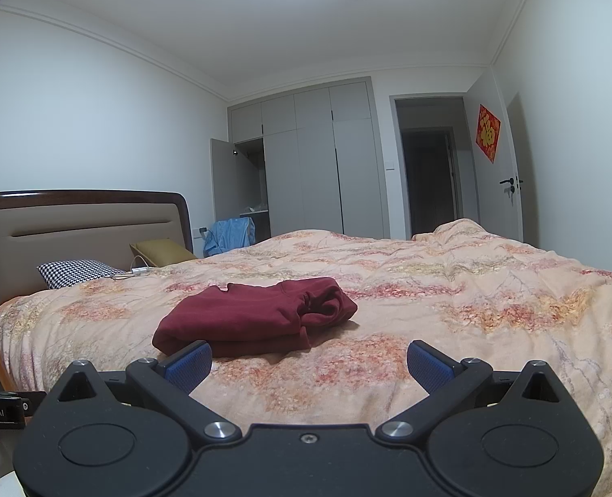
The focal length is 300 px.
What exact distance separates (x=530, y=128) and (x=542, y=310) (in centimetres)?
266.4

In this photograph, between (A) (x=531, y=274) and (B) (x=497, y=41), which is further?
(B) (x=497, y=41)

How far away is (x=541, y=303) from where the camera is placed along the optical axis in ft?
1.184

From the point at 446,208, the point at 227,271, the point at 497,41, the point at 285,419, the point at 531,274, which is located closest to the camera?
the point at 285,419

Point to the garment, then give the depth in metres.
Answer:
[253,319], 0.342 metres

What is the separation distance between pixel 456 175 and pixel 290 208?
255.5 cm

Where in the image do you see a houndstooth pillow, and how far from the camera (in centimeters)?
[79,271], 113.4 centimeters

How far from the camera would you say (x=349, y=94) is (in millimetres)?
3083

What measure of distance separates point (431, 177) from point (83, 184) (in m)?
4.312

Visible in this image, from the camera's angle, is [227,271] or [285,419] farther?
[227,271]

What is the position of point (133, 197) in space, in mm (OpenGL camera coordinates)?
(-1257, 393, -1935)

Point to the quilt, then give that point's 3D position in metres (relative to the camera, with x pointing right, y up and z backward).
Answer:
[447, 298], at (0.242, -0.082, -0.474)

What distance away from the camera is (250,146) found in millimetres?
3674

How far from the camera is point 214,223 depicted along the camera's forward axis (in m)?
3.112

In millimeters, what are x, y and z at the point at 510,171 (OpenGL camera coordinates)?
(1678, 670, -2032)

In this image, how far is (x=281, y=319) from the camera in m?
0.341

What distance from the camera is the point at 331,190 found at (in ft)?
10.613

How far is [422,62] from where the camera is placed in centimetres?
274.4

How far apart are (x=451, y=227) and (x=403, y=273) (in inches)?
39.66

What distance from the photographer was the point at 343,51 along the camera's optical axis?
282.1cm
